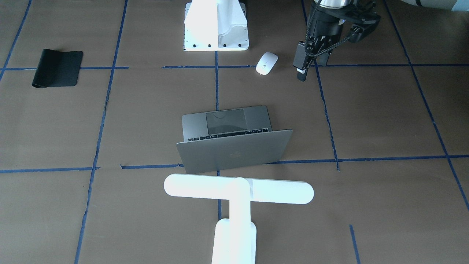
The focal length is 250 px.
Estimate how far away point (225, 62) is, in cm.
101.1
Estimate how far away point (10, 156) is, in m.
0.81
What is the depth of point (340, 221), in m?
0.78
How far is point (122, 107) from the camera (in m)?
0.91
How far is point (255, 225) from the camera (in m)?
0.75
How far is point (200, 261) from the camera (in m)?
0.72
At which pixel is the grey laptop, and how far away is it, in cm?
(220, 140), 65.3 cm
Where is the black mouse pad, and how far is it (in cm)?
(55, 68), 95.9 cm
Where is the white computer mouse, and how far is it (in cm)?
(266, 62), 98.6 cm
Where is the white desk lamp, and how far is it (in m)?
(235, 240), 0.422 m
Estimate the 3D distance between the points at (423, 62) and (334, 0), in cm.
83.7
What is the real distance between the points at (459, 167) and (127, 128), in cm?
115.4
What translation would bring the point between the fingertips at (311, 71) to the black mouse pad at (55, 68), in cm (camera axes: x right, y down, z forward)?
-87.5, -9.0, 32.1
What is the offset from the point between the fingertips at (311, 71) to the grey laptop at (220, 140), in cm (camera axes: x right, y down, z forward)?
-23.2, 17.5, 1.5
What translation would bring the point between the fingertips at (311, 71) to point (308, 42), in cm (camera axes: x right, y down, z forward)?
-3.6, -3.8, -9.9
